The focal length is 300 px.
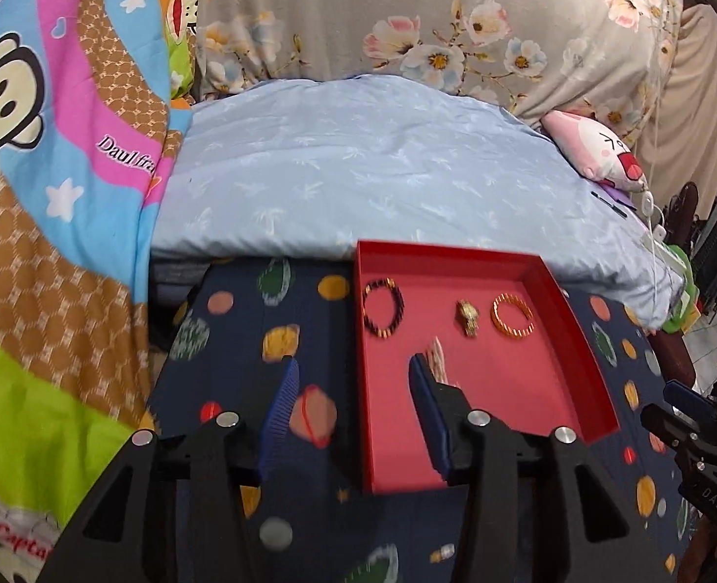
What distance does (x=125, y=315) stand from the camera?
9.47 inches

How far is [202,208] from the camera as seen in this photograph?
13.39 inches

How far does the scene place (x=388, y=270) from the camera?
13.58 inches

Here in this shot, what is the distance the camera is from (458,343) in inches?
11.79

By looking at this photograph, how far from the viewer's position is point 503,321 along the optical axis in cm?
32.3

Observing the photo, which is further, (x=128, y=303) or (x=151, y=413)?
(x=128, y=303)

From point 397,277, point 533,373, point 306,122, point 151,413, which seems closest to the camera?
point 151,413

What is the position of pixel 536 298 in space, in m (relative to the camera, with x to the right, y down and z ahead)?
(0.231, 0.010, 0.344)

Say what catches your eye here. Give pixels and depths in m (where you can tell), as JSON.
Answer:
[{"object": "light blue pillow", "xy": [377, 180], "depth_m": 0.434}, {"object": "pink plush", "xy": [597, 150]}, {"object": "small gold watch", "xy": [468, 318], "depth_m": 0.306}, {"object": "dark beaded bracelet", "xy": [383, 308]}, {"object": "shallow red tray", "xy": [578, 337], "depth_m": 0.264}, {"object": "pale coiled chain", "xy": [439, 360]}]

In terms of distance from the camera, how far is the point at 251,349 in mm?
272

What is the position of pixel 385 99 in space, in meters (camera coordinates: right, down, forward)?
(0.087, -0.581, 0.782)

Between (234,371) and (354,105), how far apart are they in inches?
30.25

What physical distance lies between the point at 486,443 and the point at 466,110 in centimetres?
104.3

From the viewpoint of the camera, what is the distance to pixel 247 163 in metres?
0.42

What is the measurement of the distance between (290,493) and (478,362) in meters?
0.21

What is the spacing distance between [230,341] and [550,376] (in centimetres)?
34.2

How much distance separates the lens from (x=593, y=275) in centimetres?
39.2

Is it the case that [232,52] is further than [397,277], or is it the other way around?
[232,52]
